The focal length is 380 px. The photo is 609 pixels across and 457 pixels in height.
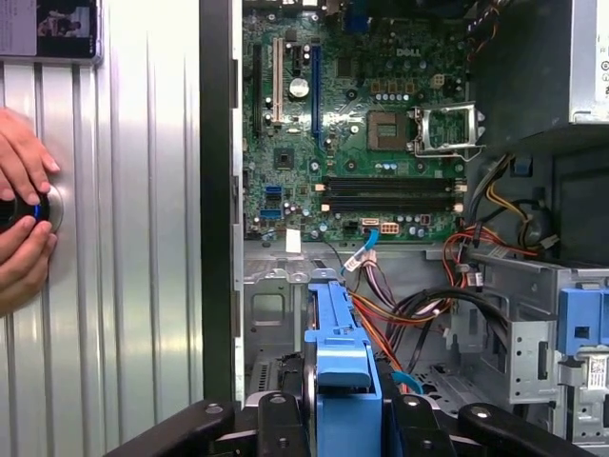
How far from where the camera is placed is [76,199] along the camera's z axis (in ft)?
1.336

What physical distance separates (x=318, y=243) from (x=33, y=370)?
344 mm

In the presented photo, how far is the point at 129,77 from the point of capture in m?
0.404

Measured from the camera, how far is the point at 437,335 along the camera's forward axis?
430 millimetres

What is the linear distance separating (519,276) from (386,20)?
0.292m

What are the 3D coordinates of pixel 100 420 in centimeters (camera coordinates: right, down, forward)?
(-22.9, 20.9, 41.6)

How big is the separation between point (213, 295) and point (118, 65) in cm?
30.7

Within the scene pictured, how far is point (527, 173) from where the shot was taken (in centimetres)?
42.5

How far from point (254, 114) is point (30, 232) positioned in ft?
0.838

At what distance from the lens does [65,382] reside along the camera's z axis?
16.25 inches

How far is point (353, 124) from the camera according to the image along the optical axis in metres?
0.404

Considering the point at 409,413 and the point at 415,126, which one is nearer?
the point at 409,413

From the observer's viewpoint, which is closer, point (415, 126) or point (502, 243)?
point (502, 243)

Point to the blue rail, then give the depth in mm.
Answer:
[338,347], 129 mm

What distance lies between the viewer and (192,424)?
0.318 ft

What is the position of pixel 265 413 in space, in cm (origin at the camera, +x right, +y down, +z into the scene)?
(-1.1, 4.8, 10.0)

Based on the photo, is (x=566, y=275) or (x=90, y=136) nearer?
(x=566, y=275)

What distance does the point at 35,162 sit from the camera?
373 millimetres
